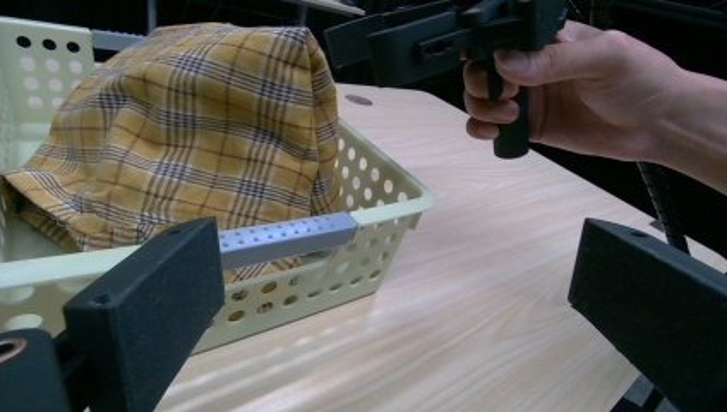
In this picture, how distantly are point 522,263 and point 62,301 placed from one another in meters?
0.34

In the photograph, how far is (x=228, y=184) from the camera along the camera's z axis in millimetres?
207

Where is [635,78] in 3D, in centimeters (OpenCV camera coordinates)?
(14.6, -6.9, 19.8)

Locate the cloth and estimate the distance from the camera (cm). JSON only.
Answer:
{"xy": [187, 129], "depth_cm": 20.4}

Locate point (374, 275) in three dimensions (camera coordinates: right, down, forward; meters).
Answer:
(0.007, 0.046, 0.249)

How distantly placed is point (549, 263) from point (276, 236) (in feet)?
0.99

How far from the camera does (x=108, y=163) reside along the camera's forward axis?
0.20m

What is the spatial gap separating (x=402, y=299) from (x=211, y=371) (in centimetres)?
13.2

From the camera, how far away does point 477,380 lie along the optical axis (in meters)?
0.23

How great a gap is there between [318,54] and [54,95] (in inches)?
10.89

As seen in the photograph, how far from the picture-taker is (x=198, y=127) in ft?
0.67

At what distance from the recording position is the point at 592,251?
0.290 feet

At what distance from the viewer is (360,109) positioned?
2.036ft

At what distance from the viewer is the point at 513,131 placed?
0.25 meters

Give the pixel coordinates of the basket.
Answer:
(378,206)

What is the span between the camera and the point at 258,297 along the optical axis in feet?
0.63

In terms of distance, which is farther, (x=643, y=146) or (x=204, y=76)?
(x=643, y=146)

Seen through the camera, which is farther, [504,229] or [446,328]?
[504,229]

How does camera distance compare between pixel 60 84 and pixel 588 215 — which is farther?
pixel 588 215
